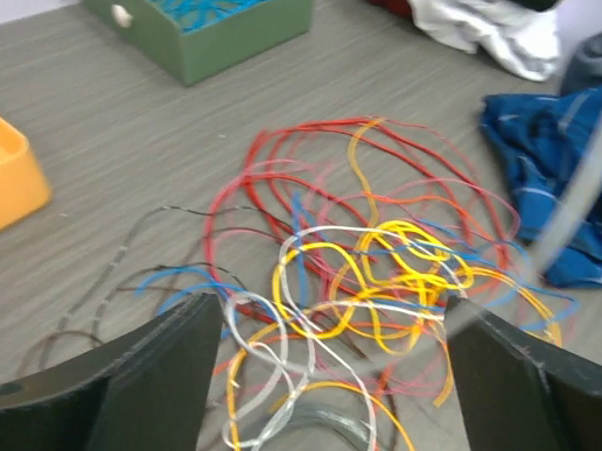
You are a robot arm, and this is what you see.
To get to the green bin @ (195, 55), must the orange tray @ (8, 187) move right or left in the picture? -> Right
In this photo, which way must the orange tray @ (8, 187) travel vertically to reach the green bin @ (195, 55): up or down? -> Up
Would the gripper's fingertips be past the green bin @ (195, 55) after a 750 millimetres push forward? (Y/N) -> Y
